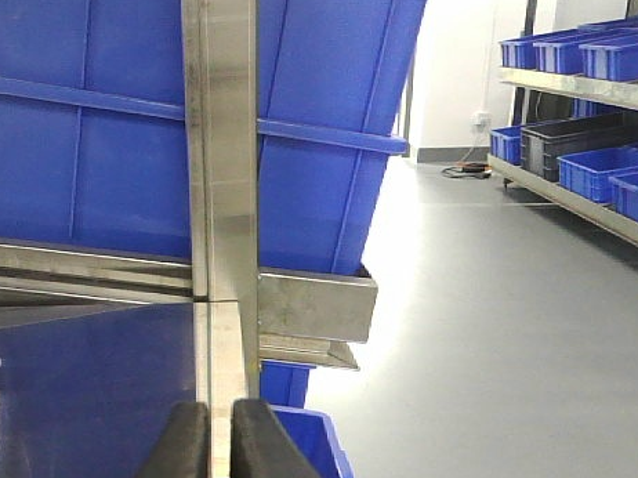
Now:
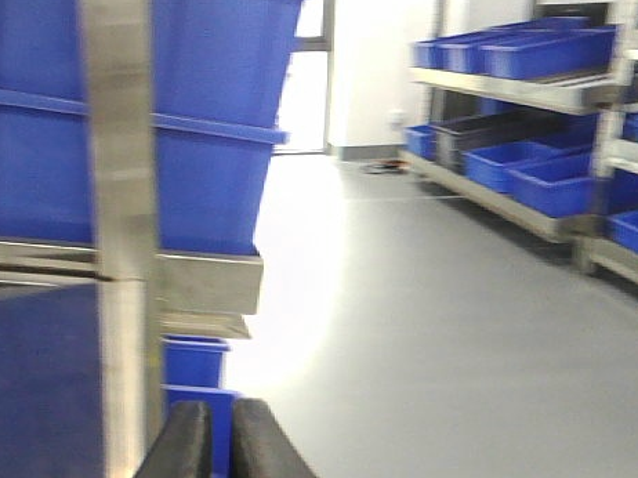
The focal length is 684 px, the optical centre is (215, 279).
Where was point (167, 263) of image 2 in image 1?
[266, 281]
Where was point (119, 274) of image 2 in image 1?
[214, 294]
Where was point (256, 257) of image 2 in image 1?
[366, 279]
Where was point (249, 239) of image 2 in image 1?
[358, 258]
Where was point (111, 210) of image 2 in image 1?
[208, 224]
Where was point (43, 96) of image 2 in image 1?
[137, 98]
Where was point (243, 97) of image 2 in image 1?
[355, 100]
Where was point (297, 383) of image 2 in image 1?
[376, 399]
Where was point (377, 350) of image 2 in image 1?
[463, 367]
